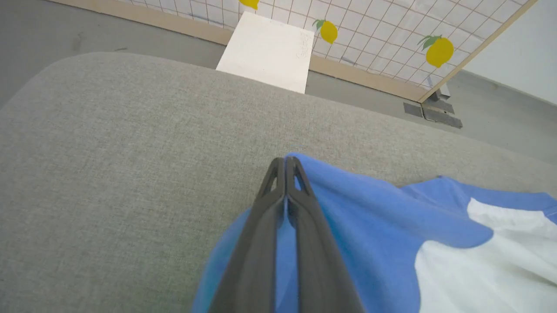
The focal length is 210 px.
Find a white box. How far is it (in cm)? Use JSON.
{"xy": [267, 51], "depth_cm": 57.1}
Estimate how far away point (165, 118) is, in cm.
18.9
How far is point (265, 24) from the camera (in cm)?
62.4
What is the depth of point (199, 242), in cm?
14.6
